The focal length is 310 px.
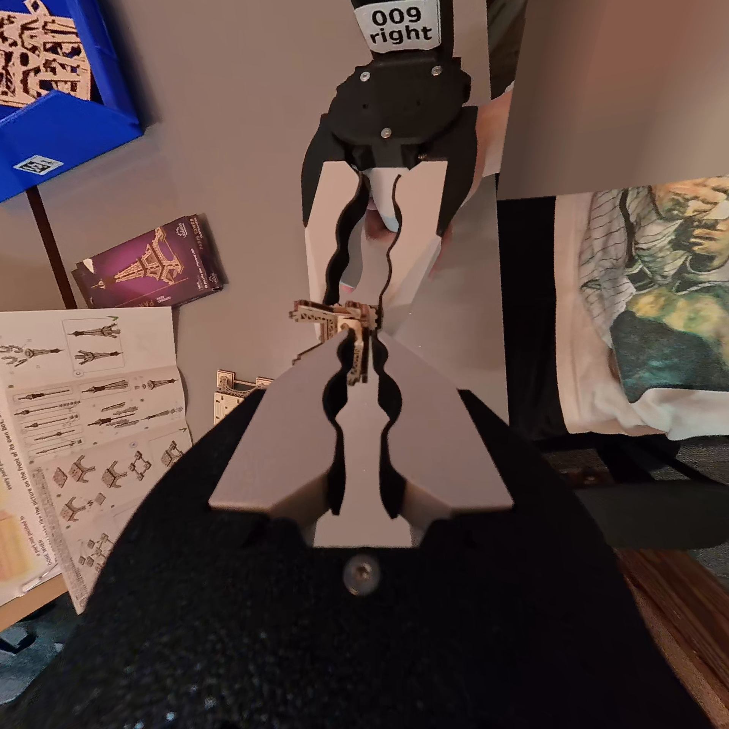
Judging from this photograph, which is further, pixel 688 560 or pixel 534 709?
pixel 688 560

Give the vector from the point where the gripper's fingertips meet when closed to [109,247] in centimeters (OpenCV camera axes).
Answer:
(-34.8, -14.5, 26.4)

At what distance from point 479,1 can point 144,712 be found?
1.607ft

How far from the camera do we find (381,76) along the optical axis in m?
0.171

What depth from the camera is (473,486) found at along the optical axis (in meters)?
0.068

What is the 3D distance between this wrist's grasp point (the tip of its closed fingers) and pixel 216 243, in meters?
0.337

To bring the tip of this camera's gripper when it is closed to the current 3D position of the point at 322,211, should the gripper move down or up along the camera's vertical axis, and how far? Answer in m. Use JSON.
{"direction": "up", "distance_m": 0.072}

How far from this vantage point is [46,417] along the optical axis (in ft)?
1.136

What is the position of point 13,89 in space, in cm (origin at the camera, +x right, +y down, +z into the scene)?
(-43.4, -34.1, 37.8)

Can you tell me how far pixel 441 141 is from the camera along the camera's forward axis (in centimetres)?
16.1

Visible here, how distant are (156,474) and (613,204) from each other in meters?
0.641

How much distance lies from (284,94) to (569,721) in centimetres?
47.3

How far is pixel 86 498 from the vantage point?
37.2cm

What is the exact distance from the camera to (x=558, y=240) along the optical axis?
384 mm

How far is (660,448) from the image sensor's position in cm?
103.2

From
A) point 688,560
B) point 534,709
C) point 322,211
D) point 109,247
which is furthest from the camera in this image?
point 688,560

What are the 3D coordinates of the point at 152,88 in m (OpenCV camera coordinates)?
(-0.251, -0.327, 0.362)

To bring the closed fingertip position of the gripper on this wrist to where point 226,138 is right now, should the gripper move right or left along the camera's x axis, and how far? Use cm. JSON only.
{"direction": "left", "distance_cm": 16.4}

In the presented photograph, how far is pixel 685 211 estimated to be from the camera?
0.768 feet

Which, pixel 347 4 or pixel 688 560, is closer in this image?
pixel 347 4

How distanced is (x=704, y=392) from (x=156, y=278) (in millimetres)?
616

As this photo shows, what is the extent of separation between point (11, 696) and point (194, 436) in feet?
10.485

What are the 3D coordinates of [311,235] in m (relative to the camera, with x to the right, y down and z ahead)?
(-0.029, -0.072, 0.171)

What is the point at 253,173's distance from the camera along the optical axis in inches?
14.39

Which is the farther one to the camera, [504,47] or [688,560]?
[688,560]

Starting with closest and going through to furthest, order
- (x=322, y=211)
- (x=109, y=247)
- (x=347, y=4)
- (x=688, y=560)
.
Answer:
(x=322, y=211) → (x=347, y=4) → (x=109, y=247) → (x=688, y=560)

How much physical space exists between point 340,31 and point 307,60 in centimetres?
4.3
